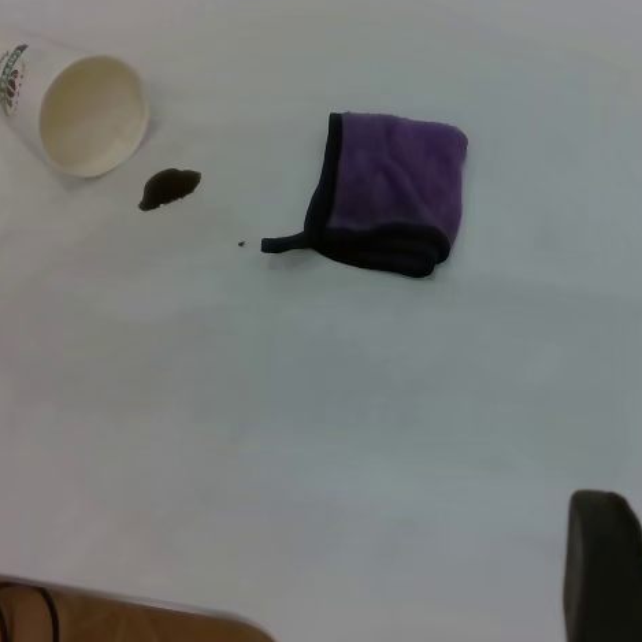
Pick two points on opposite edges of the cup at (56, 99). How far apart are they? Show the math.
Physical span ≈ 7.8 cm
Opposite edges: (41, 157), (70, 48)
Span in the image = √((70 − 41)² + (157 − 48)²) = 113 px
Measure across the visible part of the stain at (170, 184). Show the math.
Physical span ≈ 4.3 cm
Opposite edges: (143, 195), (199, 174)
Span in the image = √((199 − 143)² + (195 − 174)²) = 60 px
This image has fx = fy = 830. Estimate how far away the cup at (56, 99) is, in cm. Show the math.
Distance = focal length × physical span / span in the image = 830 × 7.8 / 113 = 57.3 cm
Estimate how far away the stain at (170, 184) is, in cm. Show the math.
Distance = focal length × physical span / span in the image = 830 × 4.3 / 60 = 59.5 cm
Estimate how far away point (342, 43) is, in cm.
68.4
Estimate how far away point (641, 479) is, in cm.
49.0
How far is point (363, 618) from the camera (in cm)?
45.4
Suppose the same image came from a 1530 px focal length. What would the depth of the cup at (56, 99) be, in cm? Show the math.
Distance = focal length × physical span / span in the image = 1530 × 7.8 / 113 = 105.6 cm
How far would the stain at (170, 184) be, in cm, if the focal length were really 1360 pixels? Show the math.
Distance = focal length × physical span / span in the image = 1360 × 4.3 / 60 = 97.5 cm
